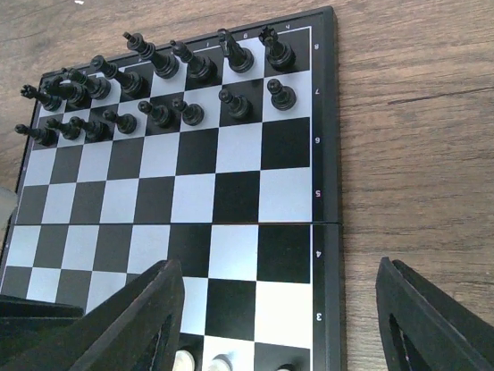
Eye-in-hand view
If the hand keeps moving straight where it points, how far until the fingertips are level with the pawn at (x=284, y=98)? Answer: about 5.4in
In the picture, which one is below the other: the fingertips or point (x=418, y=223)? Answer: the fingertips
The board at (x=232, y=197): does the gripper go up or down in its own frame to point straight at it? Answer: down
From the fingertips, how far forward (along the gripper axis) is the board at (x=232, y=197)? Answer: about 4.5in
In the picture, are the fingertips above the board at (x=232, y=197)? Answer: no
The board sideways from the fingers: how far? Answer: left by 1.1in
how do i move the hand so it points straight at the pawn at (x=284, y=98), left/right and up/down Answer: right by 0.1in / up by 0.5in
